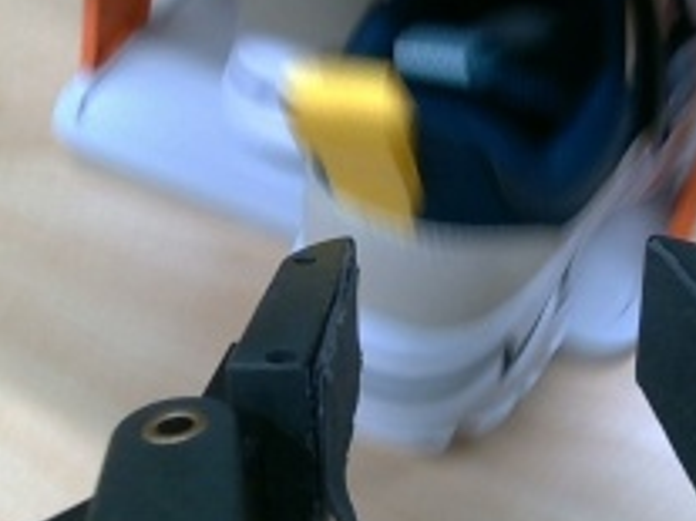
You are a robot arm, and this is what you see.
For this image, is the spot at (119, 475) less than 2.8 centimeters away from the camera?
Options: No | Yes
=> No
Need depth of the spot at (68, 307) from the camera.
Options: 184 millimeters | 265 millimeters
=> 265 millimeters
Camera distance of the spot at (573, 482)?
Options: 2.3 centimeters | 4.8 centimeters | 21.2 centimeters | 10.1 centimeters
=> 21.2 centimeters
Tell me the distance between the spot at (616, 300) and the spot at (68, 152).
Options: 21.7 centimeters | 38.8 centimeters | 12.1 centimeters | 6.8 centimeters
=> 21.7 centimeters
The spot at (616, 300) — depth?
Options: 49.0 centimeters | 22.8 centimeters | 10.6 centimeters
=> 22.8 centimeters
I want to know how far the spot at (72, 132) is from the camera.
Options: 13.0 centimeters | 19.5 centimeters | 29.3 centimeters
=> 29.3 centimeters
